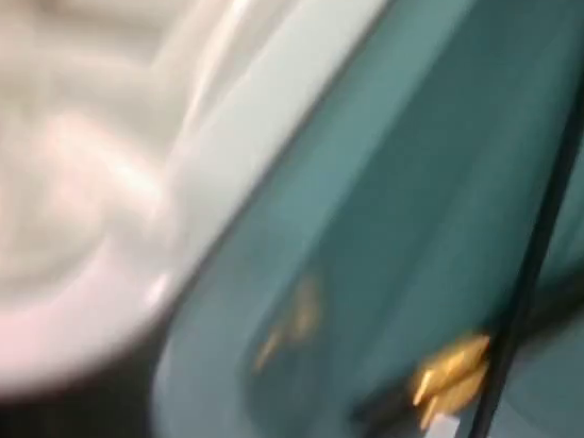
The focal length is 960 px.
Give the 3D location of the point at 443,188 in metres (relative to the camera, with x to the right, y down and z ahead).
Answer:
(0.044, -0.009, 0.278)

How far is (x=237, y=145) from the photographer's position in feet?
0.654

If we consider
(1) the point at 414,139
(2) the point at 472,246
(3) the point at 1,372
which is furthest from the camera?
(2) the point at 472,246

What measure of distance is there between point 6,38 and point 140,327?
0.422 ft

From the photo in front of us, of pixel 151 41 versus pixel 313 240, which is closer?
pixel 313 240

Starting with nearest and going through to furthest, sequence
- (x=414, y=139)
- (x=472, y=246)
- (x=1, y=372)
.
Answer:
(x=1, y=372) < (x=414, y=139) < (x=472, y=246)

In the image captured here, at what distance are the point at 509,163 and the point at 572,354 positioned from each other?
66 millimetres

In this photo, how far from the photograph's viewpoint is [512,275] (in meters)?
0.293

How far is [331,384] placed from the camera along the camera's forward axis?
0.261 m

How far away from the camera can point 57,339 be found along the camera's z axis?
17.7cm

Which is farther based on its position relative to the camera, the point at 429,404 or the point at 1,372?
the point at 429,404

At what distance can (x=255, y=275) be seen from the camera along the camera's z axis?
191 mm

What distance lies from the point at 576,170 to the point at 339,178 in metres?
0.137

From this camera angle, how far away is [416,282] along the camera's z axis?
0.287 m

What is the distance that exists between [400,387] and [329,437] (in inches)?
1.00

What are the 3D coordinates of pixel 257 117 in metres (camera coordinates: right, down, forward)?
(-0.007, -0.021, 0.203)

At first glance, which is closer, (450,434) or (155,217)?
(155,217)

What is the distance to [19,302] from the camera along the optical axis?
0.185 metres

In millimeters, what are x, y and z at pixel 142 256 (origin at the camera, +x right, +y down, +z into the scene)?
(-28, 7, 186)

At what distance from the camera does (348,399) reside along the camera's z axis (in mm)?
272

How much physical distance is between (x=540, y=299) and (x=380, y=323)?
0.053 meters

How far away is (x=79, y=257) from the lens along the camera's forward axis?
7.49 inches

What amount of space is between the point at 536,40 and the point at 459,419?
12.5 centimetres
